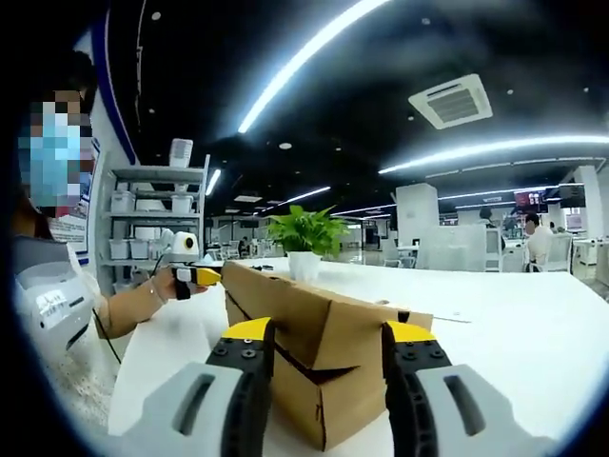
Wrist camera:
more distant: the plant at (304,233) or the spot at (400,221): The spot at (400,221).
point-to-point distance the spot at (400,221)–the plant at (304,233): 15.6 feet.
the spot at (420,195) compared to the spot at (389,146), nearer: The spot at (389,146).
